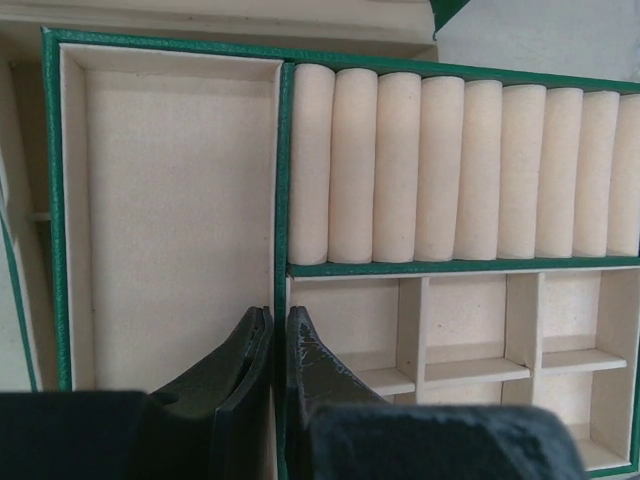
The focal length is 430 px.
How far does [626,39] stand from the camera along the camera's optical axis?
0.422 meters

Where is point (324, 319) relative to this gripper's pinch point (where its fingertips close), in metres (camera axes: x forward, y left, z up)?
(0.008, -0.015, -0.002)

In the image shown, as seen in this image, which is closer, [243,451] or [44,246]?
[243,451]

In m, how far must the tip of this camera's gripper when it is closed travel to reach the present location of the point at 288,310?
0.015

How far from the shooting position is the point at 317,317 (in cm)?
15.4

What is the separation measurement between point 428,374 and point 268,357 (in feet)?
0.259

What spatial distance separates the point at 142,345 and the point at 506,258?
131 millimetres

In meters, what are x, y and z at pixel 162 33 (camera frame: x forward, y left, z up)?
(0.189, 0.071, 0.092)

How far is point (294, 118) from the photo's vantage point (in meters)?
0.134

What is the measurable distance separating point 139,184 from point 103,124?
21 millimetres

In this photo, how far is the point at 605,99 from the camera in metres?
0.161

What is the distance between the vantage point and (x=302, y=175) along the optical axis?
13.5 centimetres

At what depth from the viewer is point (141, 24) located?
0.598 feet

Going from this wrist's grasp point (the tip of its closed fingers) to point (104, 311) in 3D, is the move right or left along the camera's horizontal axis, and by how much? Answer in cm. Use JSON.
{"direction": "left", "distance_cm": 5.7}

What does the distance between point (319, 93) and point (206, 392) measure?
96mm

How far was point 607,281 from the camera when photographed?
0.180 meters

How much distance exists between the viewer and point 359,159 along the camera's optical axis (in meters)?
0.139

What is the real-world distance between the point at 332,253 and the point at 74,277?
7.9 cm

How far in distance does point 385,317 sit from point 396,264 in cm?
2.8

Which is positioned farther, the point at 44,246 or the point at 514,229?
the point at 44,246

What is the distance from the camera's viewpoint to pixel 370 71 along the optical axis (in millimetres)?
139

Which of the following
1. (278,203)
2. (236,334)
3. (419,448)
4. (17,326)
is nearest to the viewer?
(419,448)

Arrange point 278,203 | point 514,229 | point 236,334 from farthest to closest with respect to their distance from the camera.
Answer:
point 514,229
point 278,203
point 236,334

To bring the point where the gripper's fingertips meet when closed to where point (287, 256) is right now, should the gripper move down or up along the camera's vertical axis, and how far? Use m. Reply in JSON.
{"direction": "up", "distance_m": 0.021}

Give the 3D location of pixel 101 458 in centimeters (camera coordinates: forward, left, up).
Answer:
(2.9, 1.5, -1.5)

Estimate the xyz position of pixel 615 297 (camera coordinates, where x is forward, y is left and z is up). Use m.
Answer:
(0.178, -0.120, -0.023)

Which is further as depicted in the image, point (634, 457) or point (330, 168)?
point (634, 457)
